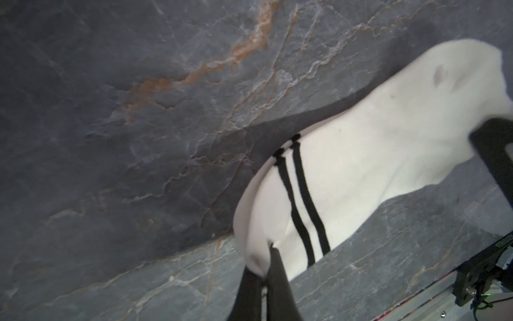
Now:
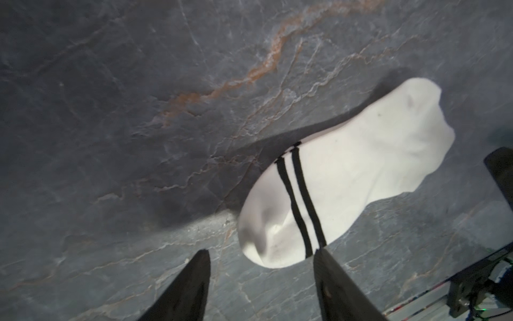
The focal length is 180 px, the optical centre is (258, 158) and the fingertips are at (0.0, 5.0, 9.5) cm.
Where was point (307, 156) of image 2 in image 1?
[309, 152]
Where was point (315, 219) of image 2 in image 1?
[319, 225]
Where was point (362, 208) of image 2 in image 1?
[374, 208]
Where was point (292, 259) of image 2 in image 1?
[293, 274]
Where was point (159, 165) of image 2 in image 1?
[125, 171]
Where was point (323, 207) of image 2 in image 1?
[327, 209]
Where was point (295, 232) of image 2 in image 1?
[297, 244]
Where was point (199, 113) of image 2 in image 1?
[171, 104]
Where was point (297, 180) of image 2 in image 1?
[297, 181]
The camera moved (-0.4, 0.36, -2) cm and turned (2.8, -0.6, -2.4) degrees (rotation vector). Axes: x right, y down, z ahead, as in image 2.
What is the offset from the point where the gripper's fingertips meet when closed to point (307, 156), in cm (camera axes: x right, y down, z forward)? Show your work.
In image 1: (309, 152)
Lens distortion: small
Corrected for the turn = (309, 152) rotated by (-2.8, 0.6, 2.4) degrees = (311, 163)
Disparity in y = 163 - 156 = 7 px, too small to triangulate
Depth by eye ~ 12.5 cm
Right of the camera = (x - centre x) * depth / focal length = (307 - 258) * 12.5 / 180 = 3.4 cm
Down from the camera = (y - centre y) * depth / focal length = (156 - 158) * 12.5 / 180 = -0.1 cm
Offset = (right, down, depth) - fingertips = (3.4, -0.1, 12.5) - (0.0, 5.0, 9.5) = (3.4, -5.1, 3.0) cm
Between the fingers? no
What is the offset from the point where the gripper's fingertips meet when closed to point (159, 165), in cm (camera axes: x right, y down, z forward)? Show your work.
In image 1: (125, 171)
Lens distortion: small
Corrected for the turn = (125, 171) rotated by (-2.8, 0.6, 2.4) degrees = (127, 174)
Disparity in x = 127 - 159 = -32 px
Pixels from centre = 127 - 258 = -131 px
Depth = (focal length * move right - pixels from centre * move ahead) / disparity = (180 * (-0.4) - (-131) * (-2)) / (-32) = (-72 - 262) / (-32) = -334 / (-32) = 10.4 cm
Right of the camera = (x - centre x) * depth / focal length = (159 - 258) * 10.4 / 180 = -5.7 cm
Down from the camera = (y - centre y) * depth / focal length = (165 - 158) * 10.4 / 180 = 0.4 cm
Offset = (right, down, depth) - fingertips = (-5.7, 0.4, 10.4) - (0.0, 5.0, 9.5) = (-5.7, -4.6, 0.9) cm
Between the fingers? no
